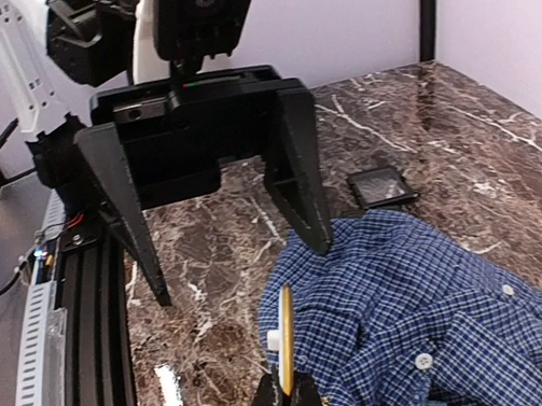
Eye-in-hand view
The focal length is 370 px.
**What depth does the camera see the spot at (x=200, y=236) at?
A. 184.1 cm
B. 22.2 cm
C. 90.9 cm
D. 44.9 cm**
D

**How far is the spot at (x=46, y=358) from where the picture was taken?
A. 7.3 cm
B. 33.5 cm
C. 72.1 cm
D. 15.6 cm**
B

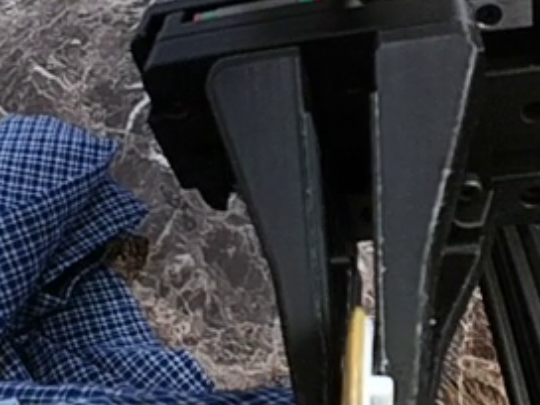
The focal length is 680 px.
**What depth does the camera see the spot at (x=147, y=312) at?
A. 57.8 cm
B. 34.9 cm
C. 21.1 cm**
B

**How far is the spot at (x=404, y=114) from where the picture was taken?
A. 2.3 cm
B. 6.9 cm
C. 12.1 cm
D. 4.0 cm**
C

